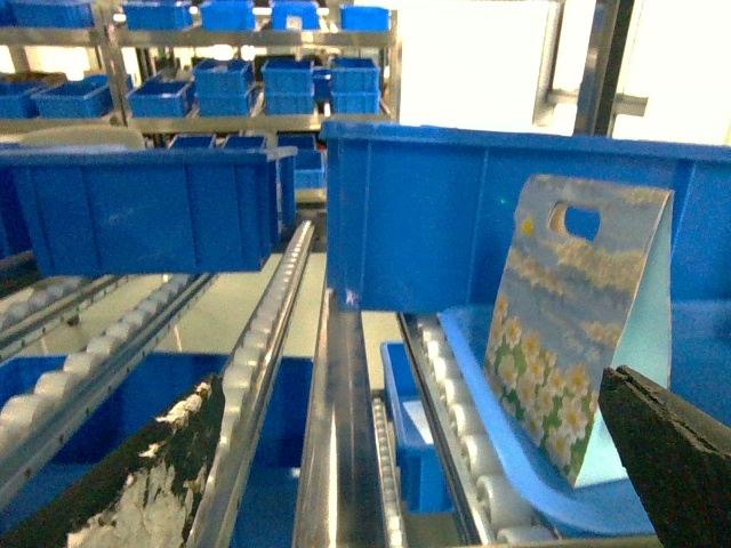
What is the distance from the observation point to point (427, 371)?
38.6 cm

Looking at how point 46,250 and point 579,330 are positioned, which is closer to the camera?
point 579,330

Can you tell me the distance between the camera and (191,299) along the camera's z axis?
2.138 ft

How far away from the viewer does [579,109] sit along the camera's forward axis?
0.87 m

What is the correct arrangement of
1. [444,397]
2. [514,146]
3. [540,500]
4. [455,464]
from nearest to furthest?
[540,500], [455,464], [444,397], [514,146]

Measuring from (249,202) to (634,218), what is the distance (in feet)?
1.74

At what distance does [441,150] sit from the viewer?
0.39 m

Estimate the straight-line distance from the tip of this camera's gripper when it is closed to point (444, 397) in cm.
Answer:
23.2

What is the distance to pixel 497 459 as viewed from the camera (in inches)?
9.85

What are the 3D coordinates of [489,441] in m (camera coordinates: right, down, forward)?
(0.063, 0.090, 0.260)

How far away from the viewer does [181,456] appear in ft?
0.26

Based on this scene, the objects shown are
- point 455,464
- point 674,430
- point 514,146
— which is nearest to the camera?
point 674,430

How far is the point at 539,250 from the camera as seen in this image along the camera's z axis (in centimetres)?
28.3

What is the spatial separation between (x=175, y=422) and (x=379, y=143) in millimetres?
340

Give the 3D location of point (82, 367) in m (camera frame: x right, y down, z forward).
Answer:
(-0.264, 0.076, 0.407)

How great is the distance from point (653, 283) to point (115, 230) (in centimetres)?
63.9

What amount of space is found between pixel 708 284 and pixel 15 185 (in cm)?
82.1

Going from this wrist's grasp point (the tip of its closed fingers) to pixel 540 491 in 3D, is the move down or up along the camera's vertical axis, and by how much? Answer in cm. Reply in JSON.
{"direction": "down", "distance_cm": 7.2}

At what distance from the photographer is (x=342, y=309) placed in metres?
0.44

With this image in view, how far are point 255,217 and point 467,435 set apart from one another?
1.568 ft

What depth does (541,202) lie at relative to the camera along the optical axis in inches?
11.41

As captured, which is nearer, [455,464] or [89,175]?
[455,464]

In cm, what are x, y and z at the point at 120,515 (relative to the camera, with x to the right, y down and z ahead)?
(-3.7, 3.4, 6.5)

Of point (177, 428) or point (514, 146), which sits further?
point (514, 146)

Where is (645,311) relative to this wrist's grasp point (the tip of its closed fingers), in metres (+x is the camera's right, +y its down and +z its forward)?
(0.116, -0.009, 0.113)

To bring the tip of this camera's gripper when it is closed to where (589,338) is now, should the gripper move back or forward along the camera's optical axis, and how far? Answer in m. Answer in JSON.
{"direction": "forward", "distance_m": 0.133}

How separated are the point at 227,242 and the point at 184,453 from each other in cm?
60.7
